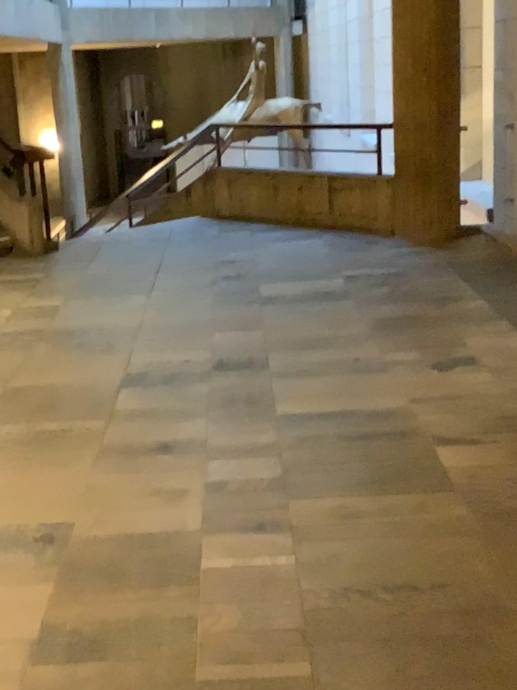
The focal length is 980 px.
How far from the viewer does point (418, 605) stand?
113 inches

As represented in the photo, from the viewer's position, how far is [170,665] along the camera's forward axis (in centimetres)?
263

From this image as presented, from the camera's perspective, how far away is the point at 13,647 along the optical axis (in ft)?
8.96

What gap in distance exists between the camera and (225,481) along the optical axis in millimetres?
3703

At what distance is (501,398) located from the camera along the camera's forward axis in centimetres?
438

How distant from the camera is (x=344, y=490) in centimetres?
359

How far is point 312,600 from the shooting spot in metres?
2.91

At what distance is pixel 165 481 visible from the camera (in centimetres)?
372

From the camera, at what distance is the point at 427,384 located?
457cm
